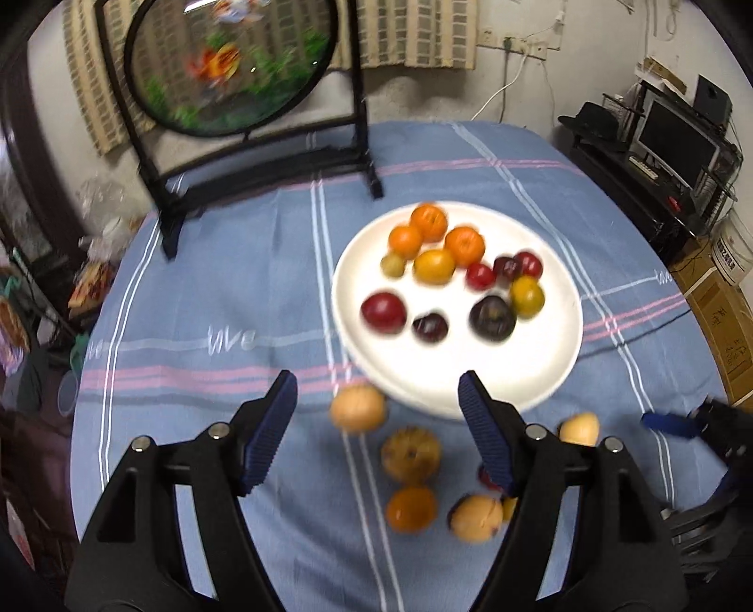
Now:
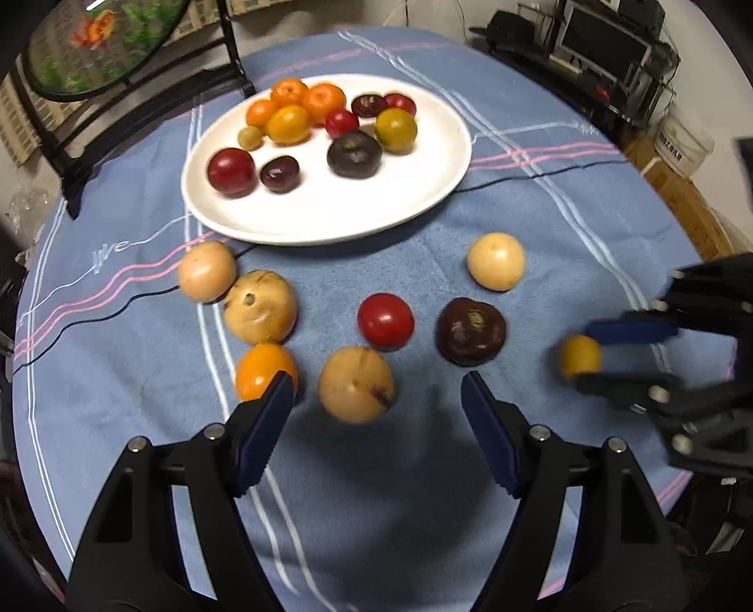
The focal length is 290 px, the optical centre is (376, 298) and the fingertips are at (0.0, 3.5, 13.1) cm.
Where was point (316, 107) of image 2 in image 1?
[461, 254]
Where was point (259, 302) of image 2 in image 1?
[419, 459]
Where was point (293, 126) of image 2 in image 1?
[441, 273]
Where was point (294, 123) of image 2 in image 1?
[441, 269]
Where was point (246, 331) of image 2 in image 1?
[404, 475]
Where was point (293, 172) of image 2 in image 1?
[443, 330]
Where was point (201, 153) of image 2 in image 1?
[344, 271]
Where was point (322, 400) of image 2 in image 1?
[454, 529]
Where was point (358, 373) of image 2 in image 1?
[486, 517]
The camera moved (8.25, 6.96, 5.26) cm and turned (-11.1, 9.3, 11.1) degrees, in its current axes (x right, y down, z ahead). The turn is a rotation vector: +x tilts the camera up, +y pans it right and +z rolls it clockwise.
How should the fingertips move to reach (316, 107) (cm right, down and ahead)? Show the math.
In image 1: (461, 254)
Lens distortion: too large to triangulate
Estimated depth ~ 22.8 cm
Right of the camera ~ -5.6 cm
Down from the camera ~ -18.2 cm
Offset = (right, down, depth) - fingertips = (-5.6, -18.2, 22.8) - (0.0, 3.5, 13.1) = (-5.6, -21.7, 9.7) cm
Between the fingers? no
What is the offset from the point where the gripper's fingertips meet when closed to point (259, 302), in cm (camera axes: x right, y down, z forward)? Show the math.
In image 1: (419, 459)
Lens distortion: too large to triangulate
Estimated depth ~ 15.2 cm
Right of the camera ~ -6.5 cm
Down from the camera ~ 0.3 cm
Offset = (right, down, depth) - fingertips = (-6.5, 0.3, 15.2) - (0.0, 3.5, 13.1) = (-6.5, -3.2, 2.1) cm
Between the fingers? no
